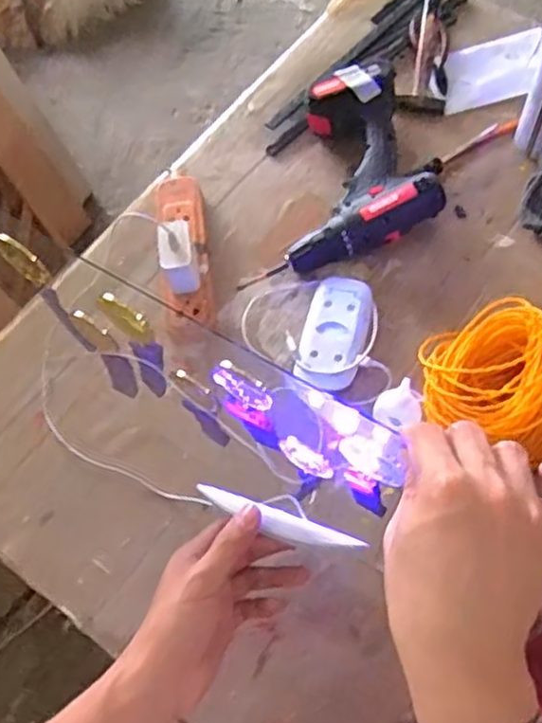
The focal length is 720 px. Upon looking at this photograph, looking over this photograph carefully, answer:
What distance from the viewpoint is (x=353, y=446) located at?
47.0 centimetres

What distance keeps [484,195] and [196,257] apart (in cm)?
34.9

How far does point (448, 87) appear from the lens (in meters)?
0.901

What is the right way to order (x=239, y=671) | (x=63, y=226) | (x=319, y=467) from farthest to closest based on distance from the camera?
(x=63, y=226)
(x=239, y=671)
(x=319, y=467)

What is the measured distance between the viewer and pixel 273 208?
0.837 metres

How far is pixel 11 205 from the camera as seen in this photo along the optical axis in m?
1.550

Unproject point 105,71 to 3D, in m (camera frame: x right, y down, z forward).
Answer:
(-0.445, -0.782, 1.944)

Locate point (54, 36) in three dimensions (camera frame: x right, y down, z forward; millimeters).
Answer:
(-588, -883, 1963)

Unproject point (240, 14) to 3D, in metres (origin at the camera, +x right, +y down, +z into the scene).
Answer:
(-0.087, -0.989, 2.048)

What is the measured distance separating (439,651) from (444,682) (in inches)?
0.54

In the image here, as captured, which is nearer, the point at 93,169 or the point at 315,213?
the point at 315,213

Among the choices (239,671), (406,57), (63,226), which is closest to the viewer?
(239,671)

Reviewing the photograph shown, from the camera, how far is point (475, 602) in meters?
0.323

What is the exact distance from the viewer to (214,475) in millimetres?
748

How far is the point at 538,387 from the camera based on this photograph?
2.170ft

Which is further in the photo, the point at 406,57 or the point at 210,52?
the point at 210,52

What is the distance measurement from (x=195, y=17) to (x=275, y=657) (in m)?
1.867

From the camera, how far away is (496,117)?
0.881 meters

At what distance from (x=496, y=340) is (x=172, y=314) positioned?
0.333 meters

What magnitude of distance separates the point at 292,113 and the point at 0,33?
57.67 inches

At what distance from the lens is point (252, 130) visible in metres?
0.887

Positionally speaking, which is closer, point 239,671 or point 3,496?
point 239,671

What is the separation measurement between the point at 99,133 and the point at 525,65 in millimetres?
1244
